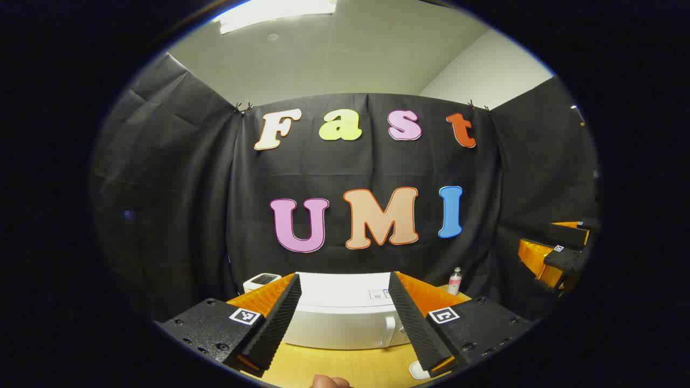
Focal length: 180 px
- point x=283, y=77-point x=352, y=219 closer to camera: Point x=352, y=219.
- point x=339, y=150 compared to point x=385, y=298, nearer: Point x=385, y=298.
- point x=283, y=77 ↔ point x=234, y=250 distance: 1628 mm.
